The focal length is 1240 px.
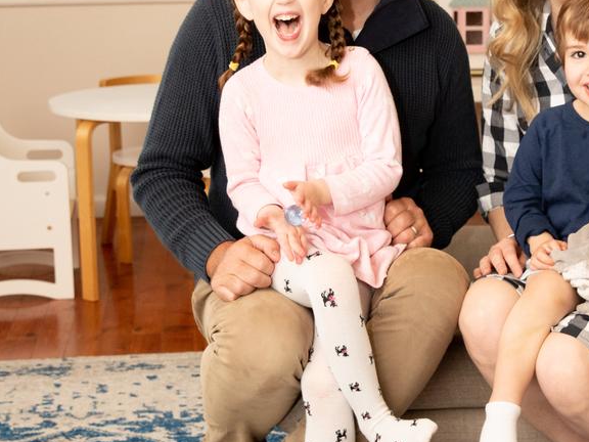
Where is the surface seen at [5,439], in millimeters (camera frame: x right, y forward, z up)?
(-595, 2597, -450)

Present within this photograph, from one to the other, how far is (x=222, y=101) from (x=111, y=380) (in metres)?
1.12

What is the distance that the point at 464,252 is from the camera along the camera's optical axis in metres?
2.42

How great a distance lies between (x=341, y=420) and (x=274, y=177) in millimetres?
419

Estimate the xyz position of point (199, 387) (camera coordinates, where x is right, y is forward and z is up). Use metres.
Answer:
(-0.22, 2.92, -0.39)

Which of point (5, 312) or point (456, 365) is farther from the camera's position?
point (5, 312)

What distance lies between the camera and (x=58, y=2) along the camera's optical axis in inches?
180

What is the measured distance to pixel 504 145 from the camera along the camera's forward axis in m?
2.21

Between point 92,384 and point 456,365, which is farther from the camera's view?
point 92,384

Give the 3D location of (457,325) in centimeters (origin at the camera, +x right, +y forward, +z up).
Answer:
(26, 196, -17)

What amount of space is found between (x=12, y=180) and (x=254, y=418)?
6.37ft

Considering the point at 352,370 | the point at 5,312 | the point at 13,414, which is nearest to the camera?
the point at 352,370

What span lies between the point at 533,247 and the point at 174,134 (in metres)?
0.65

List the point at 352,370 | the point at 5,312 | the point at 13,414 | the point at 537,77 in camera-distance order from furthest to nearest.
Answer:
the point at 5,312
the point at 13,414
the point at 537,77
the point at 352,370

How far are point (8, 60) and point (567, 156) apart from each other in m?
3.08

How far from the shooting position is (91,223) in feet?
12.0

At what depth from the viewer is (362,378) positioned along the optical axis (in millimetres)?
1805

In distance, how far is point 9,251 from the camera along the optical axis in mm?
4021

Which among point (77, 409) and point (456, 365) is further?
point (77, 409)

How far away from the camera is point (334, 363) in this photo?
1.80 meters

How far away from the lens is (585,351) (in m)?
1.77

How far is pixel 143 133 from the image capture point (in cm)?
460

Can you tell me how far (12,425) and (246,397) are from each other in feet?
3.32
